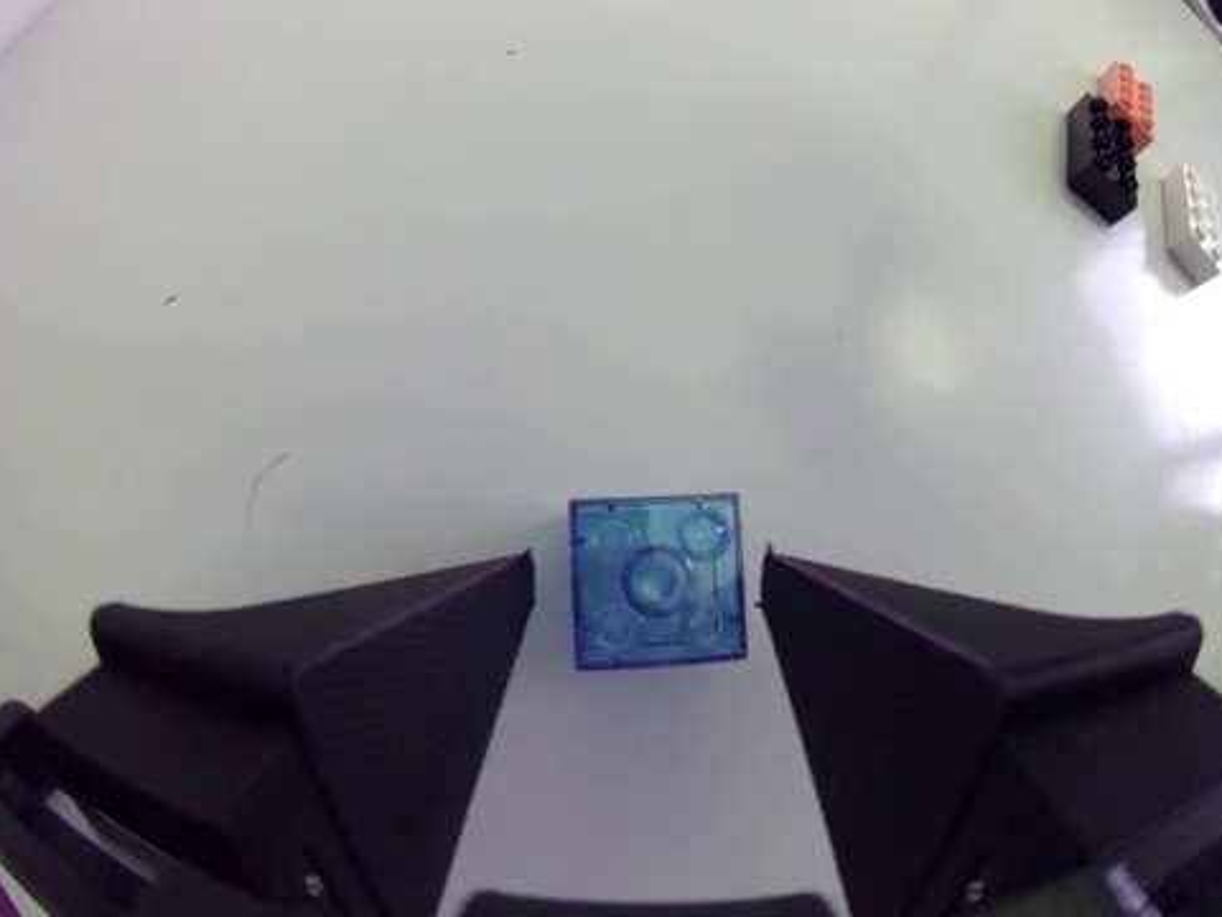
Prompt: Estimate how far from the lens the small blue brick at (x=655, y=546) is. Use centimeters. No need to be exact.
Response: ~11cm

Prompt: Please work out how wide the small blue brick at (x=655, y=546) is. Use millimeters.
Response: ~34mm

